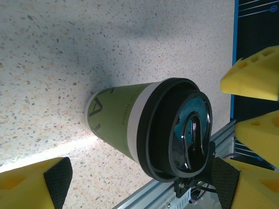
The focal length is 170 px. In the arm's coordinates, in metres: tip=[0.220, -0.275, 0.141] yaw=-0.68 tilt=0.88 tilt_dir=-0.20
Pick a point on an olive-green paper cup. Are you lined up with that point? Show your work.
Olive-green paper cup: at (118, 118)
Where the gripper would land, going straight down: (54, 126)
Offset right in the picture ≈ 0.023 m
Offset up in the picture ≈ 0.017 m
Picture right, in the arm's axes = (cos(yaw), sin(yaw)) = (cos(-0.68), sin(-0.68)) = (0.778, -0.629)
Picture up, in the arm's axes = (-sin(yaw), cos(yaw)) = (0.629, 0.778)
Move = offset right * picture right + offset up * picture up = 0.023 * (0.778, -0.629) + 0.017 * (0.629, 0.778) = (0.029, -0.001) m
Goal = tip + move = (0.220, -0.275) + (0.029, -0.001) = (0.249, -0.276) m
Distance to move = sqrt(0.029^2 + (-0.001)^2) = 0.029 m
Lined up (within 0.02 m)? 0.029 >= 0.02, so no
